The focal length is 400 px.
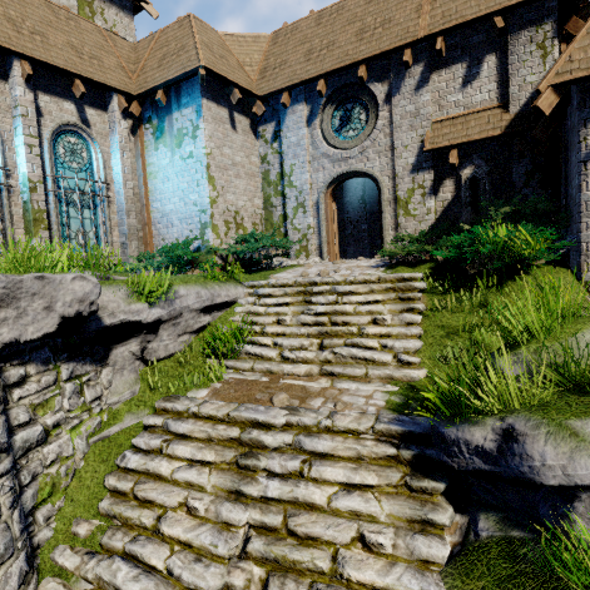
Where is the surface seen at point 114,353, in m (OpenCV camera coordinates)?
(-3.59, 1.16, 7.62)

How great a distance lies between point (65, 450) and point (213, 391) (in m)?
2.61

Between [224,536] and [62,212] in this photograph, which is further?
[62,212]

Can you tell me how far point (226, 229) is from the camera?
12995 mm

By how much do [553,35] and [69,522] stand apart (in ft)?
46.8

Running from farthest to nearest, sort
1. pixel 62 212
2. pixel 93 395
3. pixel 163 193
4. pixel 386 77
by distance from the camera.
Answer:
pixel 163 193, pixel 386 77, pixel 62 212, pixel 93 395

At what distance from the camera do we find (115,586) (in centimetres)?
466

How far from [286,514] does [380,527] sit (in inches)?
45.4

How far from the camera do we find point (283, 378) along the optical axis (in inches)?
304

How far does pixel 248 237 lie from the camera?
1227 cm

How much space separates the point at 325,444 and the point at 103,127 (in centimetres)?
1196

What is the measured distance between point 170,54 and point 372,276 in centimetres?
1014

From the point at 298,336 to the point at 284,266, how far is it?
5317 mm

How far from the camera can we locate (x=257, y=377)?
784 cm

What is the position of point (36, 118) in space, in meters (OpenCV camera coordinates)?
(-7.19, -4.91, 10.46)

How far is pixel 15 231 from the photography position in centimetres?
993

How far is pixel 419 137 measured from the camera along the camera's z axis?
39.2 ft

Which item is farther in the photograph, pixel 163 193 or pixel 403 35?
pixel 163 193

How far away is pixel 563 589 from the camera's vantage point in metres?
3.63

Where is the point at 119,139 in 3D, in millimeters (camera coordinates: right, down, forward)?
(-5666, -4993, 12347)

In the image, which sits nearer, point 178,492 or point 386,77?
point 178,492

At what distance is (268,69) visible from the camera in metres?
14.5

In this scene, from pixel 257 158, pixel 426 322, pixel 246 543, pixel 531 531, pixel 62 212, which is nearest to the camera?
pixel 531 531
